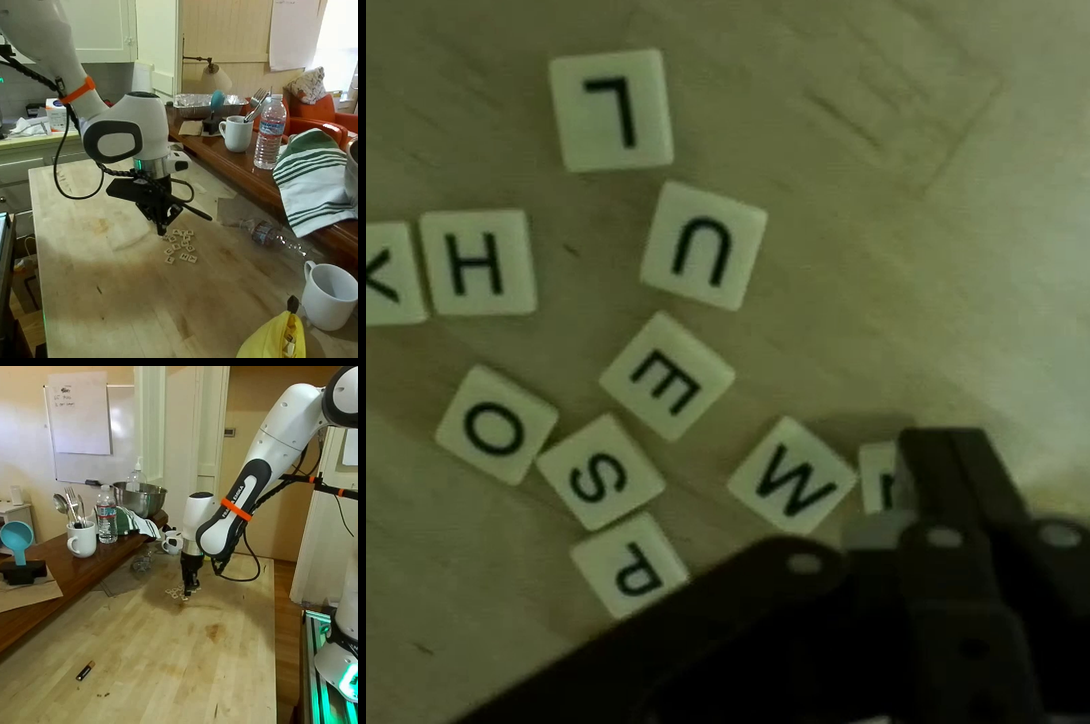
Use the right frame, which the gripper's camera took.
The real-world width of the letter blocks located at (666,378) is close to 1.9cm.
